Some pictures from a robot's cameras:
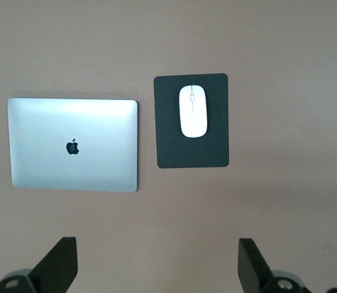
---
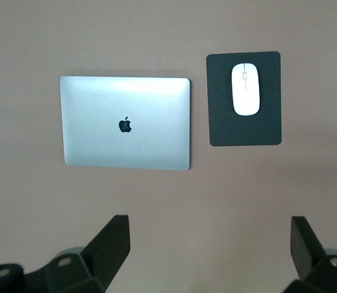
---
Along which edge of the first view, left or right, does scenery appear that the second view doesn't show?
right
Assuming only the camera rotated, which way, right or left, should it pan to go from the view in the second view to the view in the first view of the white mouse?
right
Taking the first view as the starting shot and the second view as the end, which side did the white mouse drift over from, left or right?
left
